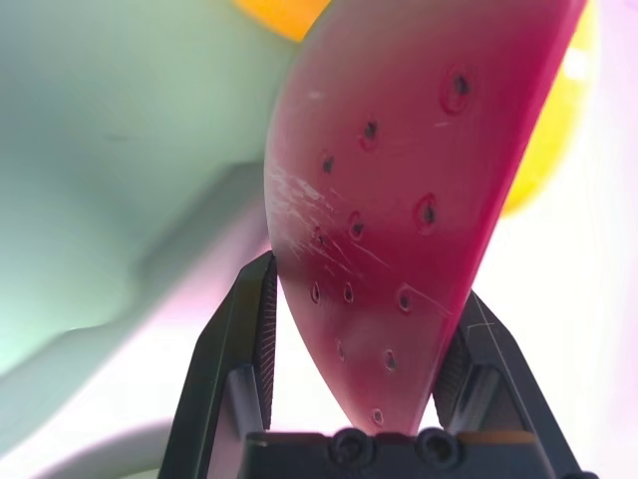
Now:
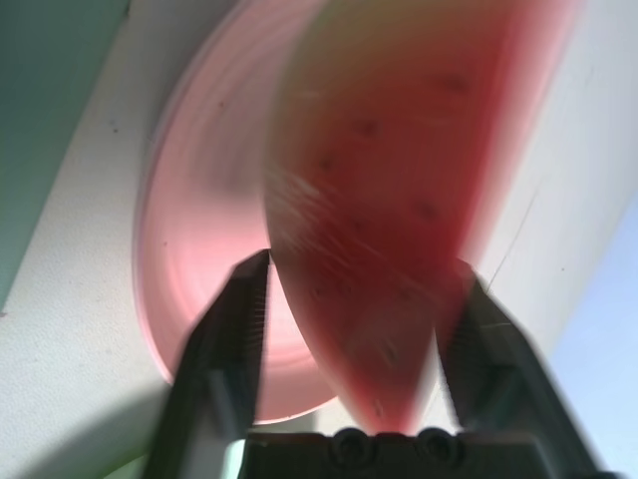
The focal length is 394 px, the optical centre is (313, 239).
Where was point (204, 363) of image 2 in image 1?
on the gripper
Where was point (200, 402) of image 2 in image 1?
on the gripper
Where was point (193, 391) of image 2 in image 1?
on the gripper
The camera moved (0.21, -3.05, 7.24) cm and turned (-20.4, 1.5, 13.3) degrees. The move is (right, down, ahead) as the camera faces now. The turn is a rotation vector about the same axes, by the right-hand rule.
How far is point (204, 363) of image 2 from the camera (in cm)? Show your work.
In image 1: it moves with the camera, so can't triangulate
Estimated depth: about 8.1 cm
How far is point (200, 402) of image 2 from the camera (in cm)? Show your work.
In image 1: it moves with the camera, so can't triangulate
Estimated depth: about 7.5 cm
